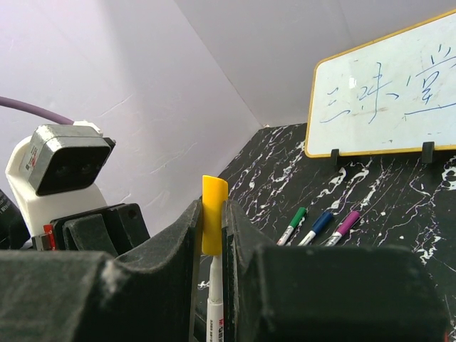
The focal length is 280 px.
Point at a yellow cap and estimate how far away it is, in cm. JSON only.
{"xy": [214, 187], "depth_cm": 14.8}
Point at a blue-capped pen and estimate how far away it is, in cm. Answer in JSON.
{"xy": [326, 216], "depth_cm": 43.6}
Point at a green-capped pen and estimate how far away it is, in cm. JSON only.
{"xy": [301, 211], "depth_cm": 48.1}
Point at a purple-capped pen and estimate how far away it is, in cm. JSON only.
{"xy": [353, 216], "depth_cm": 40.7}
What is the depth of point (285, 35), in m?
0.63
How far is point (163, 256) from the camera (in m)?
0.07
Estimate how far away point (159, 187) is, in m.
0.76
